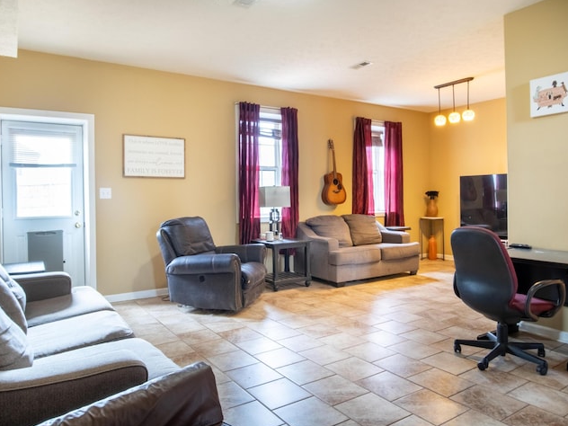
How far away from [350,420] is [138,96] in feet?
13.9

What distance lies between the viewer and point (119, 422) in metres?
1.03

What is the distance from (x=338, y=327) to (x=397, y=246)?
2.58 meters

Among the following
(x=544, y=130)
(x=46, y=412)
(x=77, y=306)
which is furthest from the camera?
(x=544, y=130)

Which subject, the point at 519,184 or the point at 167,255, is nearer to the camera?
the point at 519,184

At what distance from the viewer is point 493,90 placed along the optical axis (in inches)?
239

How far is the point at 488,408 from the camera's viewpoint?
216 centimetres

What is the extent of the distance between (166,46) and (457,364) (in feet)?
13.1

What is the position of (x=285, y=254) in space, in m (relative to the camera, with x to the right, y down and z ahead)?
(0.02, 0.61, 5.74)

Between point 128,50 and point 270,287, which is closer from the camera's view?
point 128,50

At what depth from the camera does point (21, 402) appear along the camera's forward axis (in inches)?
46.3

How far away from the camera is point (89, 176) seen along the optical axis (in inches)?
176

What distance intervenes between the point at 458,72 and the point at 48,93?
4950 mm

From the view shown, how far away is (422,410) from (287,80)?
4.43 m

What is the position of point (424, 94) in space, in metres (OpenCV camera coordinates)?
(2.25, -1.89, 6.31)

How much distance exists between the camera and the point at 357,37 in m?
3.99

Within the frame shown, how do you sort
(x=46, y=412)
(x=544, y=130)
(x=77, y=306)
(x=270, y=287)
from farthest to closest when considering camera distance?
1. (x=270, y=287)
2. (x=544, y=130)
3. (x=77, y=306)
4. (x=46, y=412)

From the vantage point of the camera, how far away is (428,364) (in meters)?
2.76

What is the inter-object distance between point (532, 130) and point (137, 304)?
437cm

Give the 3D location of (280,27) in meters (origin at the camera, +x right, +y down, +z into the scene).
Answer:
(-0.03, -1.76, 3.73)

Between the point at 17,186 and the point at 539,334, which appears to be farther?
the point at 17,186

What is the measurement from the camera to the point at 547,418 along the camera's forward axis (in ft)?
6.72

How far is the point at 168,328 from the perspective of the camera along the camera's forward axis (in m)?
3.62
